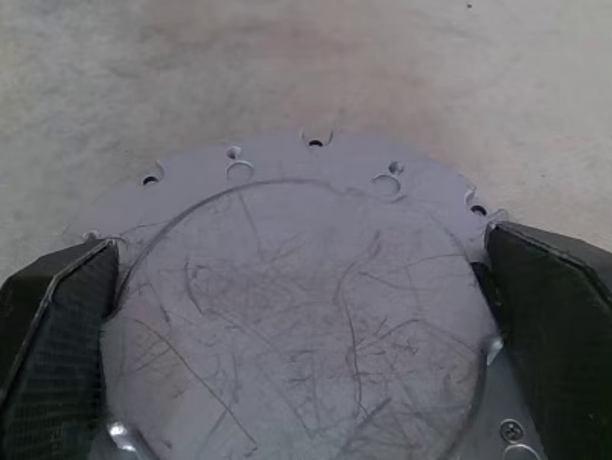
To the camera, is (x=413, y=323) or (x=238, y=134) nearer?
(x=413, y=323)

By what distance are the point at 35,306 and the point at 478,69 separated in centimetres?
14.6

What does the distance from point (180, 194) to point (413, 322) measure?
4.8 cm

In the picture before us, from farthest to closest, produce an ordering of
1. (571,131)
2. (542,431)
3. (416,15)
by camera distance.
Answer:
(416,15) > (571,131) > (542,431)

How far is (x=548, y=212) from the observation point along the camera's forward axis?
5.89 inches

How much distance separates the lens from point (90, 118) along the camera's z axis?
0.171 metres

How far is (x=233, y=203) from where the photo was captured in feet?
0.347

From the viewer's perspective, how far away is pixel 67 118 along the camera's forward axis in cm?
17.2

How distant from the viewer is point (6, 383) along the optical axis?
5.9 cm

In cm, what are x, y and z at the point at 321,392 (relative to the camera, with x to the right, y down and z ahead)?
(0.2, 2.3, 8.6)

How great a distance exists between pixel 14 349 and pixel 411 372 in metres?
0.053

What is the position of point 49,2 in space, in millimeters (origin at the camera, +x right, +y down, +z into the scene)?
(-92, -82, 204)

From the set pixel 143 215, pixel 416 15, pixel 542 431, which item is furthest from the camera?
pixel 416 15

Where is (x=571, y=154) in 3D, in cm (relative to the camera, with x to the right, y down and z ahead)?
(6.8, -1.9, 15.9)

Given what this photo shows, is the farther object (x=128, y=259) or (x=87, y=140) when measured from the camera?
(x=87, y=140)

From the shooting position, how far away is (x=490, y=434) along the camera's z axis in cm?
8.6

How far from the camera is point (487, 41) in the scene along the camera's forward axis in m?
0.183

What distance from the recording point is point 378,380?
87mm

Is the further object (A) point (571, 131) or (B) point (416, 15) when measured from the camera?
(B) point (416, 15)

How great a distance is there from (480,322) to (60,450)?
0.061 m

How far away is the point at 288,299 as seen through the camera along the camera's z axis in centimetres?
9.4

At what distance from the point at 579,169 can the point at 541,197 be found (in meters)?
0.014
